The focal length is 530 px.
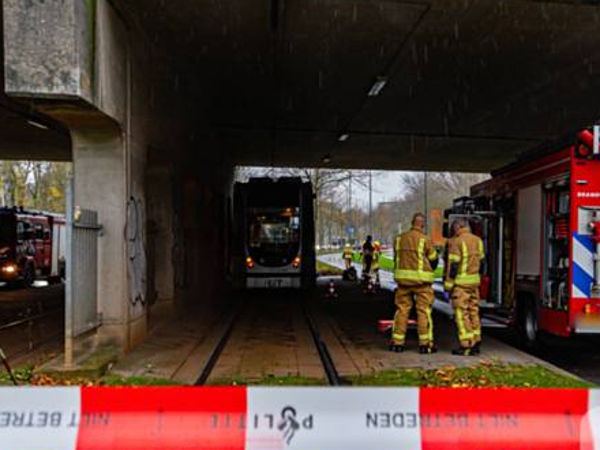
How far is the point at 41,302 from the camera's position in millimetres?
16170

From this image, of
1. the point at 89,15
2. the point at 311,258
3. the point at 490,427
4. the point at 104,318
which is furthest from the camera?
the point at 311,258

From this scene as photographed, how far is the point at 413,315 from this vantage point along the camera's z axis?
38.7ft

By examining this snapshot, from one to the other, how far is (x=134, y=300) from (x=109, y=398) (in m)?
5.71

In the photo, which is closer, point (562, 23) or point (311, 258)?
point (562, 23)

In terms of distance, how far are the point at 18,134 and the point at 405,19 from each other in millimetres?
12982

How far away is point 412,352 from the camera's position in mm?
8157

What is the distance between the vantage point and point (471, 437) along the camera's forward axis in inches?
103

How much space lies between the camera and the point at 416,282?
7.79 m

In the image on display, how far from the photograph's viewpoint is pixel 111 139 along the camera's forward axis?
293 inches

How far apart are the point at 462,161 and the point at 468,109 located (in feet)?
29.8

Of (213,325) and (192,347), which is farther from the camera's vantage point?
(213,325)

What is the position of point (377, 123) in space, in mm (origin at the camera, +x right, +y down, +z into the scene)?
(2284, -2979, 15595)

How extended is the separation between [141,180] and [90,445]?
6.26 m

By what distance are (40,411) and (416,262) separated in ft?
19.4

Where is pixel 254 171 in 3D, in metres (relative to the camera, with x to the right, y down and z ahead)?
(-3.55, -4.21, 41.94)

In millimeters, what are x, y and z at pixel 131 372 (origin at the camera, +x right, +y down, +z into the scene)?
(-2167, 1915, 6842)

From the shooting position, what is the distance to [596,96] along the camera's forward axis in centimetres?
1222

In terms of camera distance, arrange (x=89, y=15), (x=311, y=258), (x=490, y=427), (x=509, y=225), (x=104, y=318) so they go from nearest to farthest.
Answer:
(x=490, y=427)
(x=89, y=15)
(x=104, y=318)
(x=509, y=225)
(x=311, y=258)

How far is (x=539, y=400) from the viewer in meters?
2.67

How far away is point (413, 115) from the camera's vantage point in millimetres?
14544

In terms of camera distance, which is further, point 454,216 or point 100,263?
point 454,216

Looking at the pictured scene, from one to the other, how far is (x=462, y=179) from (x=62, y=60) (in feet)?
174
